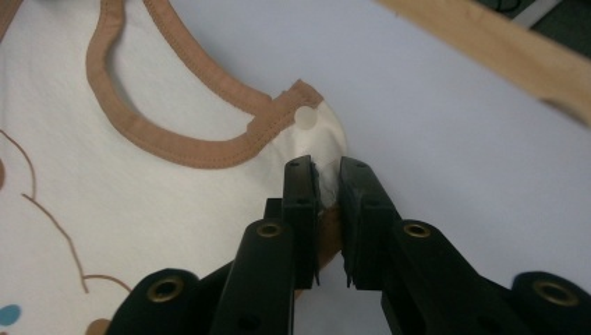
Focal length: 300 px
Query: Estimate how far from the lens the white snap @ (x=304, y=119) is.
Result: 10.1 cm.
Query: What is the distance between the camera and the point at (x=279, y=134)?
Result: 10.6 cm.
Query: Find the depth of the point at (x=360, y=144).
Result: 20.1 cm.
